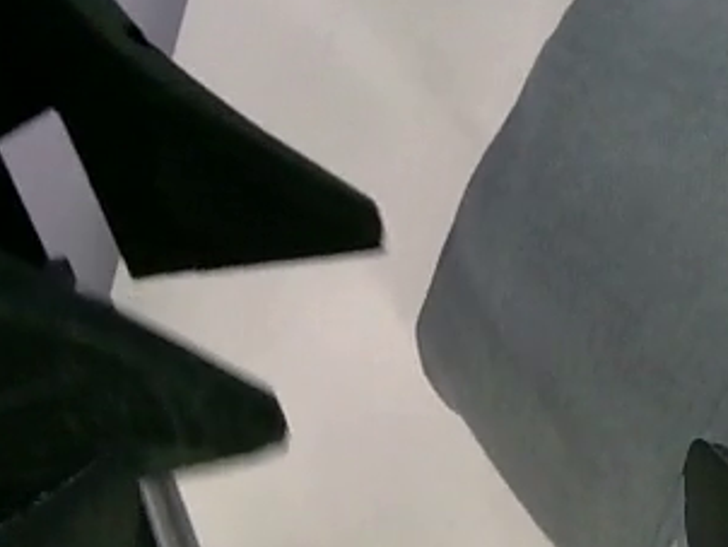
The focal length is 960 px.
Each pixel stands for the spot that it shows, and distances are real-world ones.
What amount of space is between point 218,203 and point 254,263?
19 millimetres

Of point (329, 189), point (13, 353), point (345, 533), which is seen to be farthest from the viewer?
point (345, 533)

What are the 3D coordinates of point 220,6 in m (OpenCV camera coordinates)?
(-0.087, -0.164, 0.608)

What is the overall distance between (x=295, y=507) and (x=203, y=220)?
0.231 metres

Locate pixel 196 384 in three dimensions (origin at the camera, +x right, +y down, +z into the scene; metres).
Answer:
(-0.029, 0.019, 0.167)

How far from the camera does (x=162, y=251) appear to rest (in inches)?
10.54

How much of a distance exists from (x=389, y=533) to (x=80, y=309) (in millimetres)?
240

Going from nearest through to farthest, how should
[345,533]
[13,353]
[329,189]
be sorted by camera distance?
[13,353]
[329,189]
[345,533]

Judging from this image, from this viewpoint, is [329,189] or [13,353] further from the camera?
[329,189]

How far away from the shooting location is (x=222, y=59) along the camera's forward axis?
0.598m

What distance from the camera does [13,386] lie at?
0.171 m

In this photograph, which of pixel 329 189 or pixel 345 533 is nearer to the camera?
pixel 329 189

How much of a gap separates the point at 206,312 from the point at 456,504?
0.921ft

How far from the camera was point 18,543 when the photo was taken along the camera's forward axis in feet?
0.356

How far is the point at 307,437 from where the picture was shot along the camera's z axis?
0.450 meters

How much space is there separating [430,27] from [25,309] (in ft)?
0.868

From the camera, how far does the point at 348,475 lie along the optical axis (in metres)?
0.412

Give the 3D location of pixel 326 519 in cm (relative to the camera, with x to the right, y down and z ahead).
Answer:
(-1.7, 11.1, 42.5)

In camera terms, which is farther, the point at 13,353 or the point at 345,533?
the point at 345,533

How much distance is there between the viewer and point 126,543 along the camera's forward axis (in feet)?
0.475

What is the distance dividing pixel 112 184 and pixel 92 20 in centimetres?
4.3

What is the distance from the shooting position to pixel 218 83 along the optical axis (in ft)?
1.975

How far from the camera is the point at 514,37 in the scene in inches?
13.43
